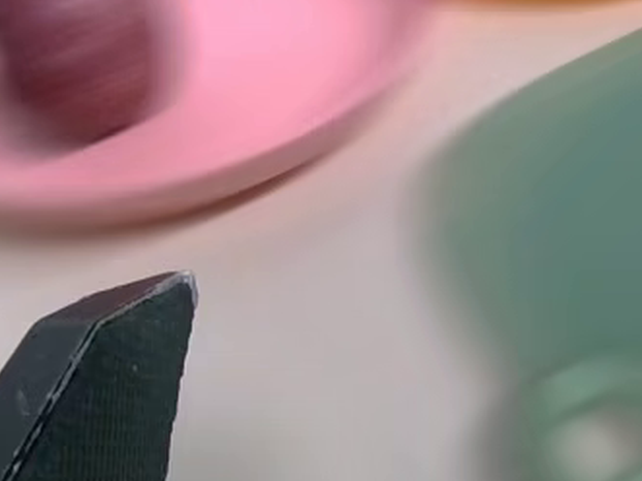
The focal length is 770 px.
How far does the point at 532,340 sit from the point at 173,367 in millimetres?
98

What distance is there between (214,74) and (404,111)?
0.228ft

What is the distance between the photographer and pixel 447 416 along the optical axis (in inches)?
6.27

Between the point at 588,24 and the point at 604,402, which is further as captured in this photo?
the point at 588,24

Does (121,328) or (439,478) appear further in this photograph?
(439,478)

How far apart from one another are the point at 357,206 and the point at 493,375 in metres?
0.069

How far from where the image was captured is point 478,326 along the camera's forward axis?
0.174 m

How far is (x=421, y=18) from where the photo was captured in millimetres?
257

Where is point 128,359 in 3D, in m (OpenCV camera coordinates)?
(-0.020, 0.013, 0.083)

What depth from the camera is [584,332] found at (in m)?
0.167

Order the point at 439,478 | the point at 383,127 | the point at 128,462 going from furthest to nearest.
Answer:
1. the point at 383,127
2. the point at 439,478
3. the point at 128,462

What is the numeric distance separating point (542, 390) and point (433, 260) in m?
0.047

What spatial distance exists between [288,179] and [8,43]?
0.292ft

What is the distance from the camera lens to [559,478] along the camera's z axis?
14.5 cm

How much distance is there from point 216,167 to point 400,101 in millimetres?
65

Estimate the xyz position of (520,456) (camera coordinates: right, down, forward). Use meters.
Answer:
(0.040, 0.043, 0.149)

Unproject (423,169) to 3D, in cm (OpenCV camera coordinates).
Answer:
(3.0, -2.0, 21.9)

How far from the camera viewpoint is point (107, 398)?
0.254ft

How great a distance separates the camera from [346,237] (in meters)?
0.206

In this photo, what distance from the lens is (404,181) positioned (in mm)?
217

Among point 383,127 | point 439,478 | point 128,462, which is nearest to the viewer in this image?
point 128,462

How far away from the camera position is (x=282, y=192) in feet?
0.734

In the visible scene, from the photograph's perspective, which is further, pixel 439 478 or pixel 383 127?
pixel 383 127
